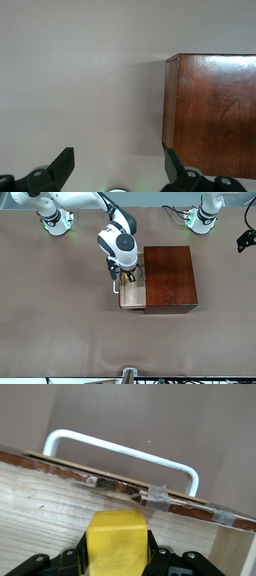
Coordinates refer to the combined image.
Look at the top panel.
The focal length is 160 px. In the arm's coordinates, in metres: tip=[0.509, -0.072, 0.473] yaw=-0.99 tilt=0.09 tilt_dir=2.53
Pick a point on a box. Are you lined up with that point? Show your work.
Box: pixel (212, 116)
Spot straight below the gripper: (136, 98)
Offset right in the image: about 0.212 m
Offset up in the image: about -0.022 m
Image right, in the arm's axes = (cos(yaw), sin(yaw)) = (cos(-0.99), sin(-0.99)) = (0.549, -0.836)
Image up, in the arm's axes = (-sin(yaw), cos(yaw)) = (0.836, 0.549)
Move = offset right * image right + offset up * image up = 0.212 * (0.549, -0.836) + (-0.022) * (0.836, 0.549) = (0.098, -0.189) m
Goal = tip + move = (0.509, -0.072) + (0.098, -0.189) = (0.607, -0.261) m
Length of the move = sqrt(0.098^2 + (-0.189)^2) = 0.213 m
Lined up (within 0.02 m)? 0.213 >= 0.02, so no
